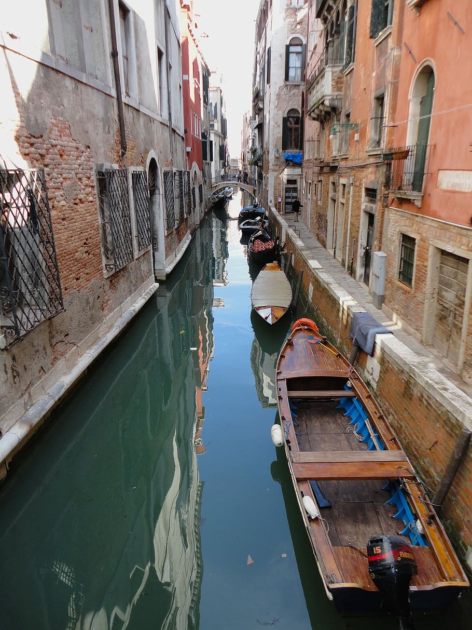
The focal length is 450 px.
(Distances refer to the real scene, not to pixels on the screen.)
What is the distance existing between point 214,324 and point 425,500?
741 cm

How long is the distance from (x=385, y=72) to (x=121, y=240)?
5881 millimetres

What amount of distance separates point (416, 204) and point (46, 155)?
5.35 m

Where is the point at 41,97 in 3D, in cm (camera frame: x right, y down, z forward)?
(-241, -268, 553)

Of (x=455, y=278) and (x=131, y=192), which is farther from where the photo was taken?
(x=131, y=192)

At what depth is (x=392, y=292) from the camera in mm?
7984

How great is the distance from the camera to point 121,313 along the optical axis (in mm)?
9148

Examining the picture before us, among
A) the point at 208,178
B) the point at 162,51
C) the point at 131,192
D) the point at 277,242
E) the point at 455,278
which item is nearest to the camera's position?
the point at 455,278

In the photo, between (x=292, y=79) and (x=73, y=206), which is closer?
(x=73, y=206)

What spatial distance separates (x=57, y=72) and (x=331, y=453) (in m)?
5.90

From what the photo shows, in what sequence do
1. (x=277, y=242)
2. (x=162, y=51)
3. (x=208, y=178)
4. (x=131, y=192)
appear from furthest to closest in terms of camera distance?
(x=208, y=178), (x=277, y=242), (x=162, y=51), (x=131, y=192)

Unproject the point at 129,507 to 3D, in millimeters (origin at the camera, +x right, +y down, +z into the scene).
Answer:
(-1156, 2098, 4867)

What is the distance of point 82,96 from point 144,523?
20.0 ft

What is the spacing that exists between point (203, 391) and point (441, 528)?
461 cm

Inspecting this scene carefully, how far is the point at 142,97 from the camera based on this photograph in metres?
10.7

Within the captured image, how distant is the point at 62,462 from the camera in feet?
17.8

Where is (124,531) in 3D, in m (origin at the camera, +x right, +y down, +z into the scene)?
(-1.14, 2.20, 4.54)

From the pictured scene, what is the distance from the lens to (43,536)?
441 centimetres

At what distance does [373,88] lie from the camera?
895 cm

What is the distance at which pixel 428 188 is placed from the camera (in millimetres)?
6480

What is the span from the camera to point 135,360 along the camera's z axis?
8.52 m

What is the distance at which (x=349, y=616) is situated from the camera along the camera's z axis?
361cm

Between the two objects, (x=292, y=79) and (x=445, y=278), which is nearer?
(x=445, y=278)
